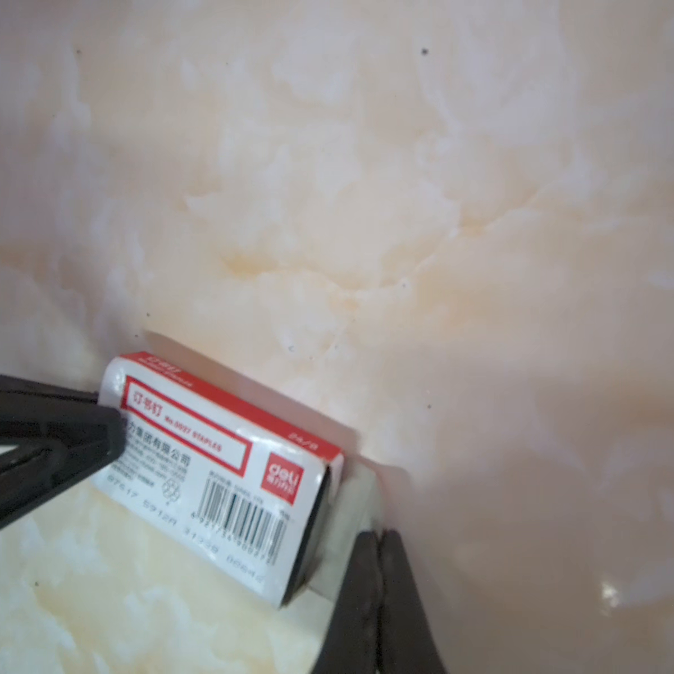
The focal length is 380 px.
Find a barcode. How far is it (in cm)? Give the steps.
Position in the image: (253, 525)
Edges: (202, 496), (280, 543)
Apparent span = sqrt((280 - 202)**2 + (543 - 496)**2) = 91 px
Physical span ~ 2.5 cm
Depth = focal length * physical span / apparent span = 380 * 2.5 / 91 = 10.4 cm
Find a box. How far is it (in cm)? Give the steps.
Position in the image: (230, 478)
Edges: (173, 538), (242, 400)
Apparent span = sqrt((242 - 173)**2 + (538 - 400)**2) = 154 px
Physical span ~ 4.1 cm
Depth = focal length * physical span / apparent span = 380 * 4.1 / 154 = 10.1 cm
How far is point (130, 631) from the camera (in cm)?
12.4
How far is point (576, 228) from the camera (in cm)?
8.5
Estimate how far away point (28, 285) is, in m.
0.131
